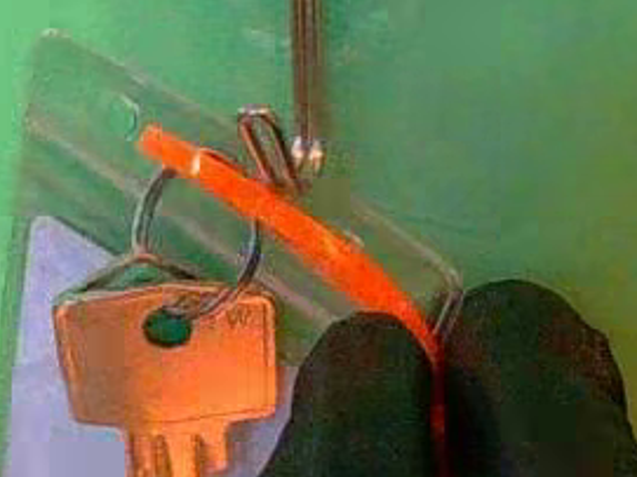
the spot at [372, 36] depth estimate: 10.2 centimeters
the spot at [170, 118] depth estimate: 12.2 centimeters
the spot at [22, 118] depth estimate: 13.8 centimeters
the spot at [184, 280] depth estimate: 12.2 centimeters
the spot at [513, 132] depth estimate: 9.9 centimeters
